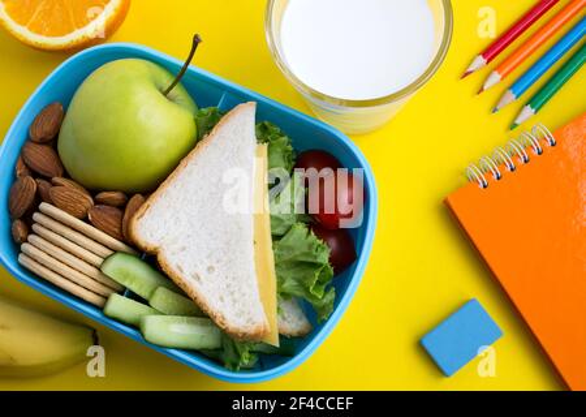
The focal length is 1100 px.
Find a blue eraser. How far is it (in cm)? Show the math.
Pixel: (461, 338)
Edges: (432, 359), (488, 316)
Apparent size = sqrt((488 - 432)^2 + (359 - 316)^2) = 71 px
Real size: about 4.1 cm
Distance from the camera = focal length * real size / apparent size = 1100 * 4.1 / 71 = 63.5 cm
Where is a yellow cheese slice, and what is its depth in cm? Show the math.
Pixel: (265, 246)
Edges: (259, 145), (275, 345)
Apparent size = sqrt((275 - 259)^2 + (345 - 145)^2) = 201 px
Real size: about 10.9 cm
Distance from the camera = focal length * real size / apparent size = 1100 * 10.9 / 201 = 59.7 cm
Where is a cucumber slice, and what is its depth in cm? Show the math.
Pixel: (181, 331)
Edges: (141, 327), (220, 336)
Apparent size = sqrt((220 - 141)^2 + (336 - 327)^2) = 80 px
Real size: about 4.3 cm
Distance from the camera = focal length * real size / apparent size = 1100 * 4.3 / 80 = 59.1 cm
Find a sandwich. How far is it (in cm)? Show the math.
Pixel: (237, 233)
Edges: (203, 140), (279, 340)
Apparent size = sqrt((279 - 203)^2 + (340 - 140)^2) = 214 px
Real size: about 11.8 cm
Distance from the camera = focal length * real size / apparent size = 1100 * 11.8 / 214 = 60.7 cm
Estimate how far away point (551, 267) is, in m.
0.651
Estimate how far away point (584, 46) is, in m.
0.657
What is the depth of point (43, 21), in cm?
64.1
